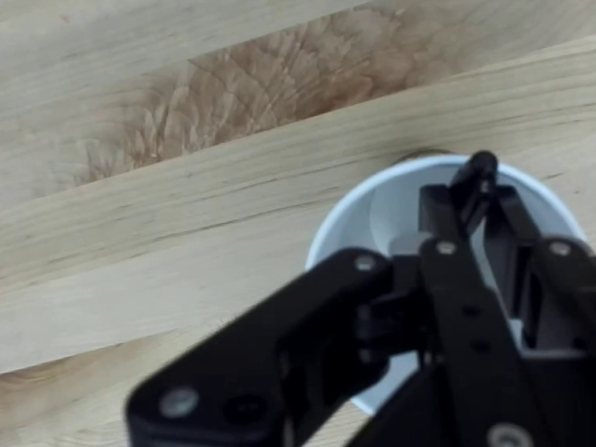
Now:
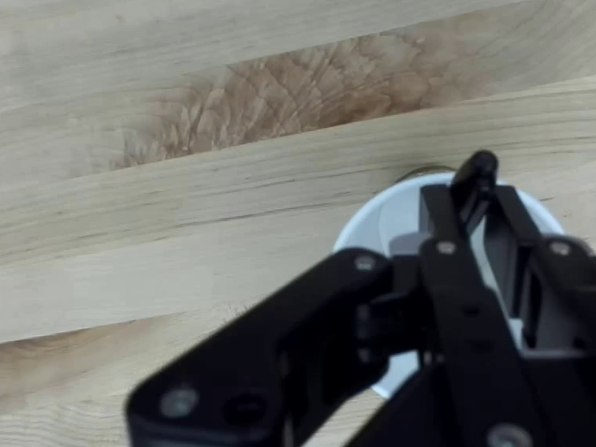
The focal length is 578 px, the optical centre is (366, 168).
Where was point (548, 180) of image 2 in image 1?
[554, 154]
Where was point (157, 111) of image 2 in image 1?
[118, 117]
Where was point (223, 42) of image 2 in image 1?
[181, 34]
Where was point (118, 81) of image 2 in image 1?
[72, 88]
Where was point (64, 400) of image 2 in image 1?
[58, 431]
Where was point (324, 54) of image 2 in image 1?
[294, 38]
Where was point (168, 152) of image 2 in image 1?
[135, 161]
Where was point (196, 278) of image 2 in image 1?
[182, 293]
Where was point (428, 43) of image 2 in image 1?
[408, 15]
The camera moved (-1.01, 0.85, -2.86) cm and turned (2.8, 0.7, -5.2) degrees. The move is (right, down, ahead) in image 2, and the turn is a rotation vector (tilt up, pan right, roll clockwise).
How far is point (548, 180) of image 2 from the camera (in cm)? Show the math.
Match in image 1: (554, 154)
Lens distortion: small
With the camera's turn undone = (554, 154) rotated by (-2.8, -0.7, 5.2) degrees = (546, 199)
Parallax in y = 199 - 180 = 19 px
Pixels from centre = 199 - 168 = 31 px
Depth = (focal length × move down - pixels from centre × move ahead) / parallax = (578 × 0.85 - 31 × (-2.86)) / 19 = (491.3 - (-88.66)) / 19 = 579.96 / 19 = 30.5 cm
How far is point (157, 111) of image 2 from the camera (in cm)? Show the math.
Match in image 1: (118, 117)
Lens distortion: small
With the camera's turn undone = (118, 117) rotated by (-2.8, -0.7, 5.2) degrees = (115, 123)
Parallax in x = 115 - 157 = -42 px
Pixels from centre = 115 - 366 = -251 px
Depth = (focal length × move right - pixels from centre × move ahead) / parallax = (578 × (-1.01) - (-251) × (-2.86)) / (-42) = (-583.78 - 717.86) / (-42) = -1301.64 / (-42) = 31.0 cm
